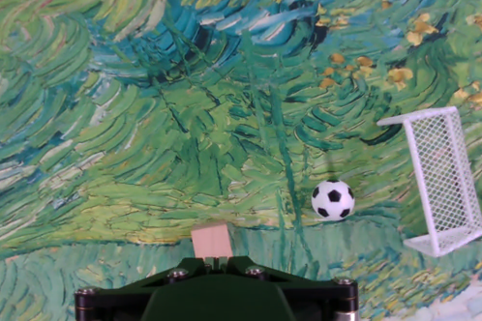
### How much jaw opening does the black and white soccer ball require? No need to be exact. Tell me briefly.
Just about 3 cm.

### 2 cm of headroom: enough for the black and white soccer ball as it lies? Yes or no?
no

